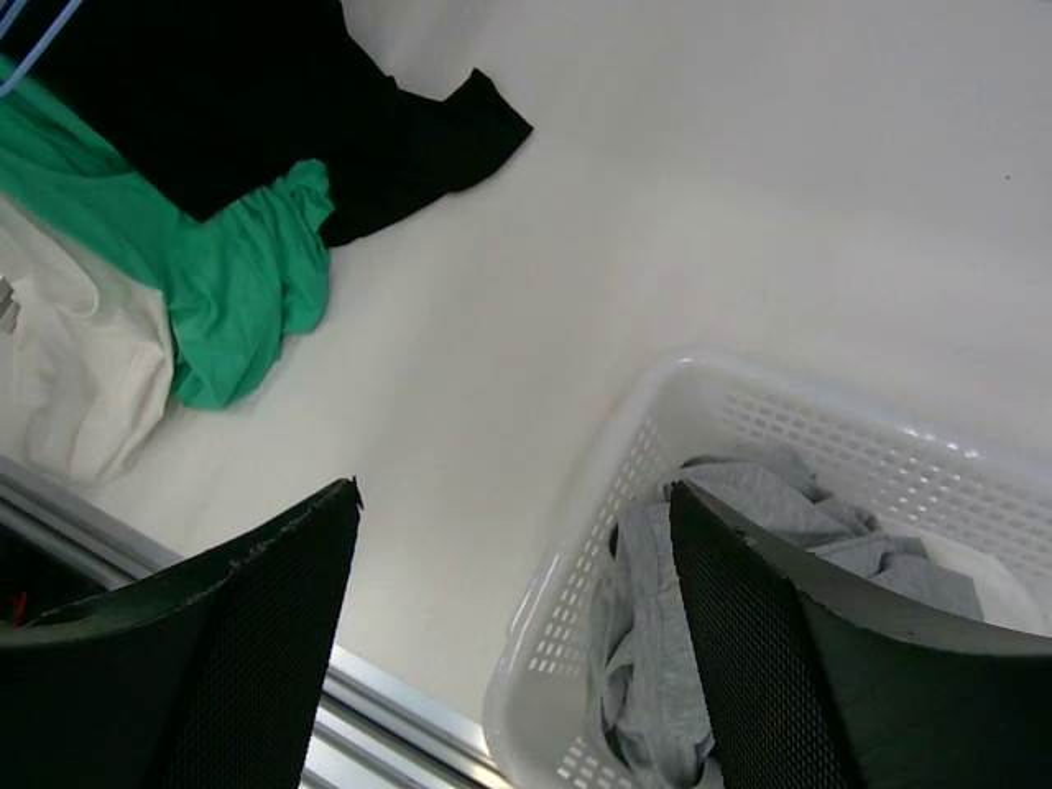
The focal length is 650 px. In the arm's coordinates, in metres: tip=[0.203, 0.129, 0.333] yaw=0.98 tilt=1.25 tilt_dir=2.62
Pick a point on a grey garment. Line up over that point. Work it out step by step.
Grey garment: at (648, 715)
Where the gripper would land: (597, 583)
Gap right in the image ~ 0.025 m
Gap up in the image ~ -0.065 m
Image right, in the arm's axes = (cos(yaw), sin(yaw)) = (cos(0.98), sin(0.98)) = (0.557, 0.830)
Image up, in the arm's axes = (-sin(yaw), cos(yaw)) = (-0.830, 0.557)
Move = gap right * image right + gap up * image up = 0.025 * (0.557, 0.830) + (-0.065) * (-0.830, 0.557) = (0.068, -0.015) m
Goal = tip + move = (0.203, 0.129) + (0.068, -0.015) = (0.271, 0.114) m
Length of the move = sqrt(0.068**2 + (-0.015)**2) = 0.070 m
Lined up already (within 0.02 m)? 0.070 >= 0.02, so no
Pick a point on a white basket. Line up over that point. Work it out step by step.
White basket: at (926, 477)
Where the gripper would land: (597, 583)
Gap right in the image ~ 0.186 m
Gap up in the image ~ 0.055 m
Image right, in the arm's axes = (cos(yaw), sin(yaw)) = (cos(0.98), sin(0.98)) = (0.557, 0.830)
Image up, in the arm's axes = (-sin(yaw), cos(yaw)) = (-0.830, 0.557)
Move = gap right * image right + gap up * image up = 0.186 * (0.557, 0.830) + 0.055 * (-0.830, 0.557) = (0.058, 0.185) m
Goal = tip + move = (0.203, 0.129) + (0.058, 0.185) = (0.261, 0.314) m
Length of the move = sqrt(0.058**2 + 0.185**2) = 0.194 m
Lined up already (within 0.02 m)? 0.194 >= 0.02, so no
